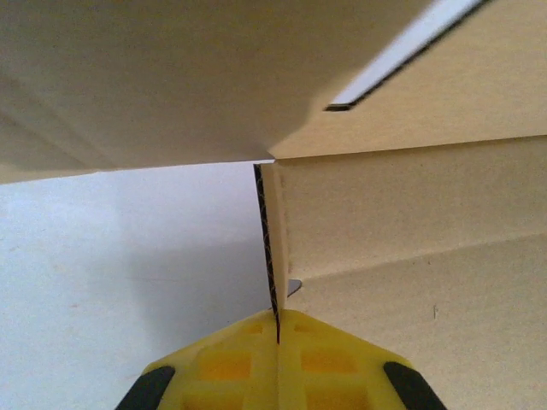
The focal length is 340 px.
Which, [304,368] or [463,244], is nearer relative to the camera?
[304,368]

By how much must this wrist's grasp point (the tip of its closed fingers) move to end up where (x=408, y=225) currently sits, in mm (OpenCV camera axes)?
(55, -26, 47)

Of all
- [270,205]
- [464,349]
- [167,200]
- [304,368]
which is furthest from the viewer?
[167,200]

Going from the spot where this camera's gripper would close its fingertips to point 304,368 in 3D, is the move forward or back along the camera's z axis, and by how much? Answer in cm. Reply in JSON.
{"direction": "back", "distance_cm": 2.4}

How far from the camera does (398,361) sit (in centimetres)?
6.4

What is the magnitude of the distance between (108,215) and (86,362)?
0.075 m

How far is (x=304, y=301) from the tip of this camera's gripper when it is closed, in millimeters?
41

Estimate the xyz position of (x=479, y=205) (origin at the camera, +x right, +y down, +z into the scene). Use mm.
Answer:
(92, 0, 149)

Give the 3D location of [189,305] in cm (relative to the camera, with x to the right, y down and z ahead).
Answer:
(-4.6, 5.5, 18.2)

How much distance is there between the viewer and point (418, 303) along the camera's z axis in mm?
149

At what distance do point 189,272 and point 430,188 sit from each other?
130mm

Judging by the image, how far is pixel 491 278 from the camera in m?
0.158

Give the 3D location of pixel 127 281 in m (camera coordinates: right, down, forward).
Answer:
(-0.078, 0.041, 0.178)

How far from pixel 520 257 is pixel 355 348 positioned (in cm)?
13.7

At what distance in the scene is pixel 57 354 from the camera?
16.0 cm

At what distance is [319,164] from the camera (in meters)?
0.125

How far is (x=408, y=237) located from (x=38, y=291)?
17.8cm

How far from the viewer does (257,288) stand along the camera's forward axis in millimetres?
194

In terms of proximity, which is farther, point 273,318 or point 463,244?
point 463,244

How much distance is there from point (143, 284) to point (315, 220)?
106mm

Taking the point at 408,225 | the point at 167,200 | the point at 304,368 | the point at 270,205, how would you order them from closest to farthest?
the point at 304,368 < the point at 270,205 < the point at 408,225 < the point at 167,200

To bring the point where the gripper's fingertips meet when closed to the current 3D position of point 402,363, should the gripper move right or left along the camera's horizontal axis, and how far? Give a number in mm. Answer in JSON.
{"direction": "right", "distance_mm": 23}

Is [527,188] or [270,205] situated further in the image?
[527,188]

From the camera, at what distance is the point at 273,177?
0.120 meters

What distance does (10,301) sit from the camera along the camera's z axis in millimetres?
162

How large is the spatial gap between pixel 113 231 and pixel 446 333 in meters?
0.177

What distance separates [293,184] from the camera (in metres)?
0.123
